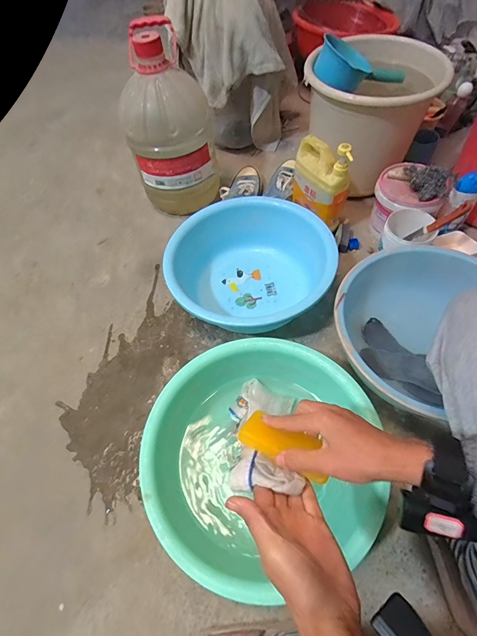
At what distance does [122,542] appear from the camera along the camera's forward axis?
0.567 m

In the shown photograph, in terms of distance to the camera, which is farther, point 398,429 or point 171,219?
point 171,219

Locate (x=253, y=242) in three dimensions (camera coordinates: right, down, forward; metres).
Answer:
(0.038, -0.191, 0.846)

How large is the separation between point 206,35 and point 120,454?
103.2cm

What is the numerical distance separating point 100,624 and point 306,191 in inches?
36.31

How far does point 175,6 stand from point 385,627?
48.73 inches

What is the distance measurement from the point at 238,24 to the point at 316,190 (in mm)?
475

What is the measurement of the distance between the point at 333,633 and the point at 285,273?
27.03 inches

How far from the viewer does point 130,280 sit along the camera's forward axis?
2.881 feet

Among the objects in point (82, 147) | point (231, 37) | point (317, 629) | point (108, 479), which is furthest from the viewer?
point (82, 147)

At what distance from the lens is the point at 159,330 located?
0.785 meters

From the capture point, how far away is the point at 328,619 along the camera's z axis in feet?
0.783

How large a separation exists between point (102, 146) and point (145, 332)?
85.1cm

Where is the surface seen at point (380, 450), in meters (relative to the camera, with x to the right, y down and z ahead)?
(0.127, 0.119, 0.300)

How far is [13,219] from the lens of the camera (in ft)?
3.497

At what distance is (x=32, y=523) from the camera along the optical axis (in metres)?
0.583

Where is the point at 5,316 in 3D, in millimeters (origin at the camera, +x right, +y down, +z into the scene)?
(-555, -3, 800)

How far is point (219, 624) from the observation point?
0.498m

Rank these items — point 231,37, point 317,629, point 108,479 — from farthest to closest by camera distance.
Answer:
point 231,37 > point 108,479 > point 317,629

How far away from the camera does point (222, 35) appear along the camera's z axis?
85.7 cm

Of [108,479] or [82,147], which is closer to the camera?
[108,479]

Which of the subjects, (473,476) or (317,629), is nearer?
(317,629)

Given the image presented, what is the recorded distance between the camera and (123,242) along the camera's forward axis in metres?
0.947
